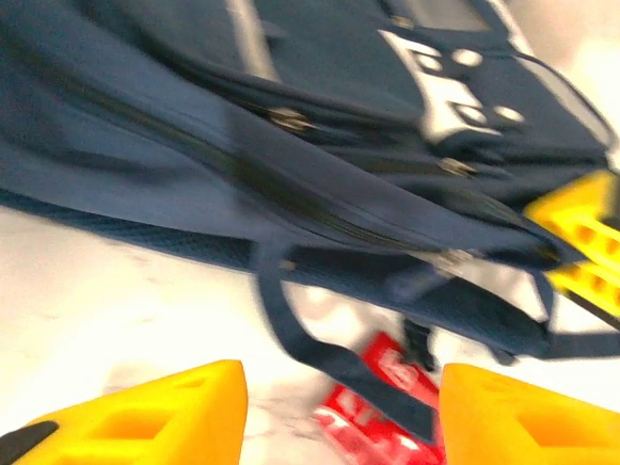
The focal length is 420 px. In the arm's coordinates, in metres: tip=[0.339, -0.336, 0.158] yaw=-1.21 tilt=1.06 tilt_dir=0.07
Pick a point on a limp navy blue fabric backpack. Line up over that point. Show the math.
Limp navy blue fabric backpack: pixel (416, 138)
Where the gripper would land: (211, 427)
Error right in the image ≈ 0.069 m
Error up in the image ≈ 0.146 m
Image right, in the arm's axes = (cos(yaw), sin(yaw)) = (cos(-1.21), sin(-1.21)) = (0.353, -0.936)
Image up, in the arm's axes = (-sin(yaw), cos(yaw)) = (0.936, 0.353)
Move = error right × image right + error up × image up = 0.069 × (0.353, -0.936) + 0.146 × (0.936, 0.353) = (0.161, -0.013) m
Goal = tip + move = (0.339, -0.336) + (0.161, -0.013) = (0.500, -0.349) m
Distance to move = √(0.161² + (-0.013)²) = 0.162 m
Lined up before the move (within 0.02 m)? 0.162 ≥ 0.02, so no
